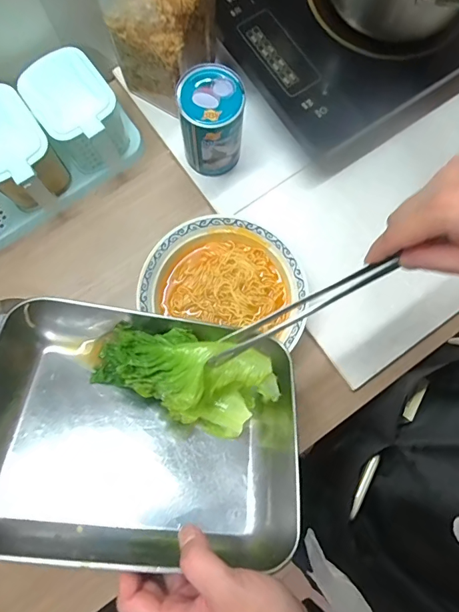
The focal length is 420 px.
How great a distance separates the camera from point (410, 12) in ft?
1.525

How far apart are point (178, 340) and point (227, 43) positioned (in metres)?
0.386

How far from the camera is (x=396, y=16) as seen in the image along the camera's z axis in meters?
0.474

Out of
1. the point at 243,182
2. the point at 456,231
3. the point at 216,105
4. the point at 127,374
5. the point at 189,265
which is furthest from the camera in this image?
the point at 243,182

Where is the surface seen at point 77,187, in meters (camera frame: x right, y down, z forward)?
(-0.200, -0.156, 0.552)

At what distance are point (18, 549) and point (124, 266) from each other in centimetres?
35.2

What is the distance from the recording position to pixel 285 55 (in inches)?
20.37

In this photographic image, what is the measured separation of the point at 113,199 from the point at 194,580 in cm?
45.5

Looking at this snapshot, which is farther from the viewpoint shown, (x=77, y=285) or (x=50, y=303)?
(x=77, y=285)

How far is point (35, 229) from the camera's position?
0.545 m

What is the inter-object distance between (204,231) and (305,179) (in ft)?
0.533

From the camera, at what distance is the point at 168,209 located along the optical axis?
570 mm

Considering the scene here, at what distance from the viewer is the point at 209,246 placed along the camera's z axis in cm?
50.0

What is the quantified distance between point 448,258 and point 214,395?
0.215 m

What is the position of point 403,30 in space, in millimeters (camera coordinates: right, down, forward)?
(202, -321, 487)

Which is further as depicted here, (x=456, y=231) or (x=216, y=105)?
(x=216, y=105)

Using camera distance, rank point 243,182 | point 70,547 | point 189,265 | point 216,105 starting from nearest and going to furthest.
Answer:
point 70,547, point 216,105, point 189,265, point 243,182

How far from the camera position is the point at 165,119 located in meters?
0.566

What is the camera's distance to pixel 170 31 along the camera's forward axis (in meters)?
0.448

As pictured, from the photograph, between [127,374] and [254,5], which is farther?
[254,5]

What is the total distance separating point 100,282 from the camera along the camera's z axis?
21.47 inches

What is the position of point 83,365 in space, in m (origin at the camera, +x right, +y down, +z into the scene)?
(-0.135, 0.055, 0.387)

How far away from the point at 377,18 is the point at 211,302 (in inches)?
14.96
